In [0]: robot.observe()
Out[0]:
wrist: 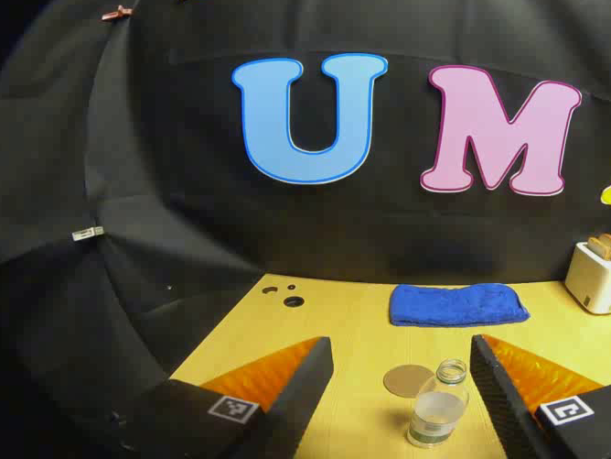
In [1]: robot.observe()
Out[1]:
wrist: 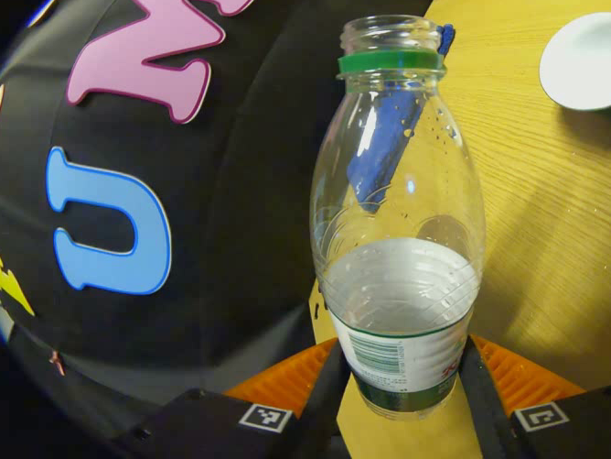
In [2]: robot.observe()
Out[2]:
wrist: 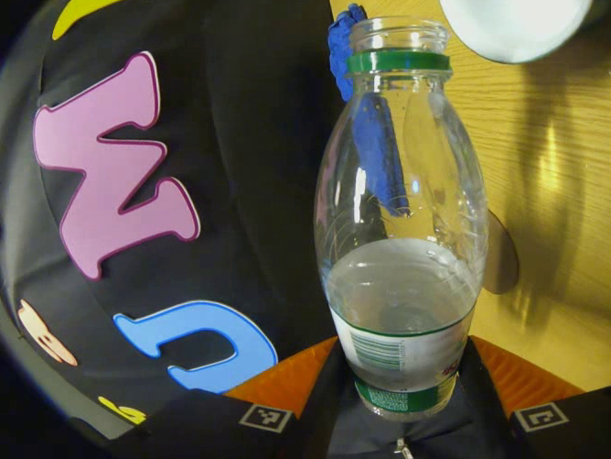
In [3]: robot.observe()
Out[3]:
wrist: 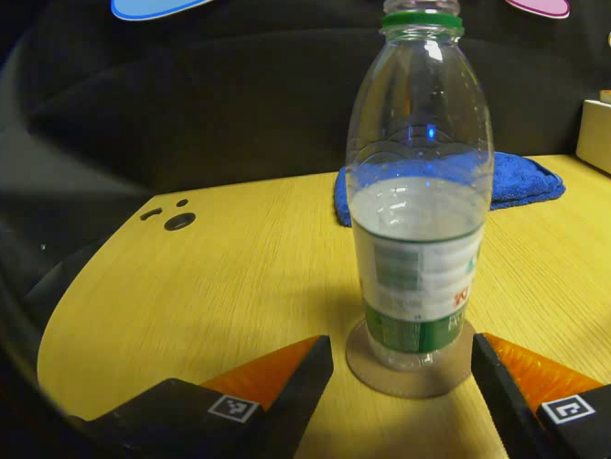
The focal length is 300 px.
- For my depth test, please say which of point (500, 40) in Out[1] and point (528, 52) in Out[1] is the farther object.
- Point (500, 40) in Out[1].
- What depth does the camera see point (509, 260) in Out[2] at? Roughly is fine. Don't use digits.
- Eighteen centimetres.
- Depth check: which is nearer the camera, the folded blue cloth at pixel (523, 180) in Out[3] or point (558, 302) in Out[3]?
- Point (558, 302) in Out[3].
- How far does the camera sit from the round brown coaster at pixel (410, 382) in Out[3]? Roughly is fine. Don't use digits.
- Sixteen centimetres.
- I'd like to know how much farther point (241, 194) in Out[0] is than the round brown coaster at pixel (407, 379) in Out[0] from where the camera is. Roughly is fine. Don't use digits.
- Twenty-seven centimetres.
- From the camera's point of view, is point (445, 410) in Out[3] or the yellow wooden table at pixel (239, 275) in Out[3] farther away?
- The yellow wooden table at pixel (239, 275) in Out[3].
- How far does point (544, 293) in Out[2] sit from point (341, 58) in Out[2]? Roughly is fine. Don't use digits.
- Forty-one centimetres.
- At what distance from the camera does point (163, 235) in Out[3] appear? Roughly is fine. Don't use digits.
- Forty centimetres.
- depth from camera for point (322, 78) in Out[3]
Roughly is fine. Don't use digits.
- Thirty-seven centimetres.
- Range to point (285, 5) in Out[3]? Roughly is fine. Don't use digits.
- Twenty-nine centimetres.
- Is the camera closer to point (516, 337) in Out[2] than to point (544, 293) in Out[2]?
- No.
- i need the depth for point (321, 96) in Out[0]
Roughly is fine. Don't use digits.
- Fifty-seven centimetres.
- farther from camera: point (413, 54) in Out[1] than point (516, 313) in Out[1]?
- No.
